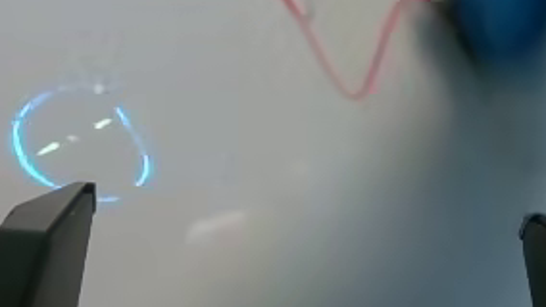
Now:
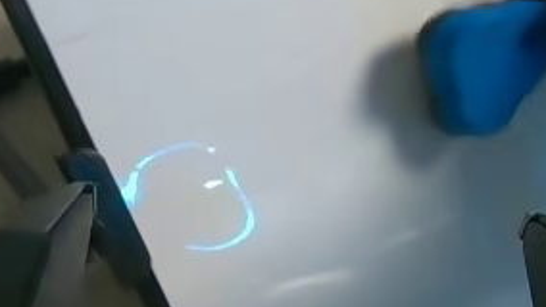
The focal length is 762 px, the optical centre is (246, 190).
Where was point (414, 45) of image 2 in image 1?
moved
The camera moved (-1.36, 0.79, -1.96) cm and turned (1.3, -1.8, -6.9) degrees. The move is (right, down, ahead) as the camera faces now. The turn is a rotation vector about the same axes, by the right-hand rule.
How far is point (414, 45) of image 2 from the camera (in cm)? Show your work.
In image 1: it moved, so can't triangulate
Estimated depth ~ 21.1 cm
